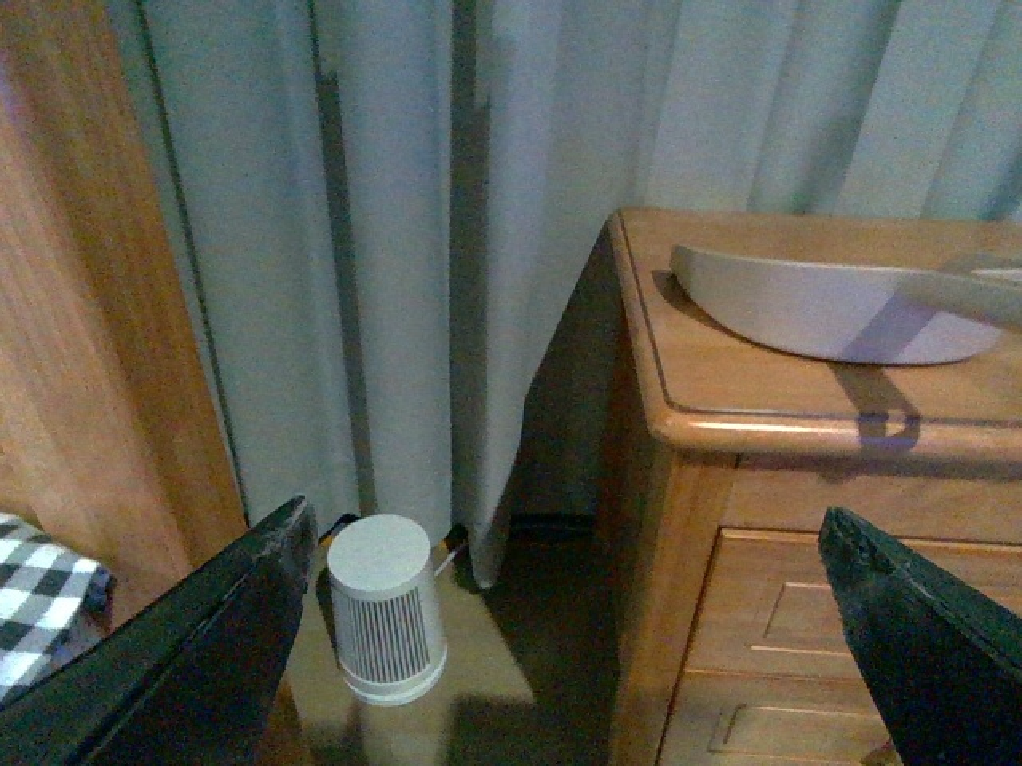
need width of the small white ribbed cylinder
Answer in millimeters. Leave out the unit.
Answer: 132
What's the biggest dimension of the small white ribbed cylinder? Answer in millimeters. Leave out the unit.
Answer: 233
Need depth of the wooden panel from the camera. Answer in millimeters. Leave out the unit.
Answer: 236
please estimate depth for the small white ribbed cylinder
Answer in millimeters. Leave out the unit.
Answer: 732
